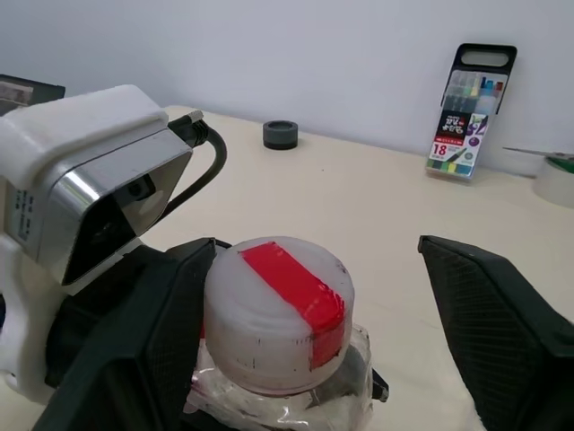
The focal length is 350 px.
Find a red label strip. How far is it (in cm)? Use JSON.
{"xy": [316, 301], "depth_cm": 8.5}
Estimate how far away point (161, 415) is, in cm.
6.4
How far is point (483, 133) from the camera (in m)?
0.53
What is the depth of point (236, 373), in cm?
8.7
